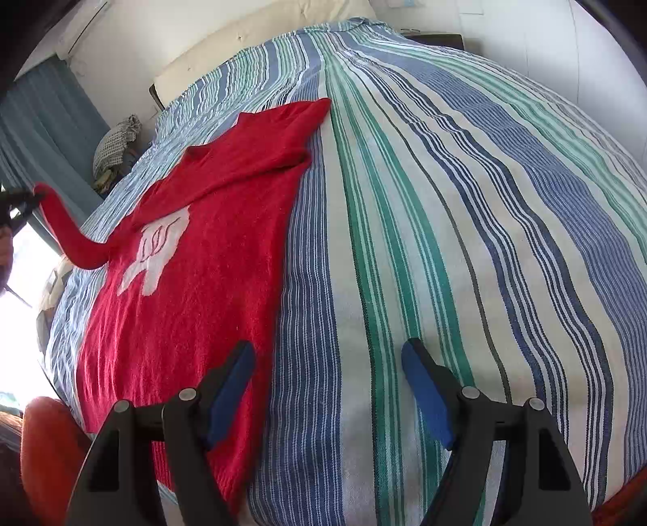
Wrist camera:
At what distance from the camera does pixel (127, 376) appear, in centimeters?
14.8 centimeters
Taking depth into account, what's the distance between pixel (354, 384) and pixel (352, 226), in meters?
0.097 meters
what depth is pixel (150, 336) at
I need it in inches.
6.3 inches
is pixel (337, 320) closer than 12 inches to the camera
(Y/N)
Y
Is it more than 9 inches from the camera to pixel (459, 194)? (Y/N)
N
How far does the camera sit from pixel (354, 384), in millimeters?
108 millimeters
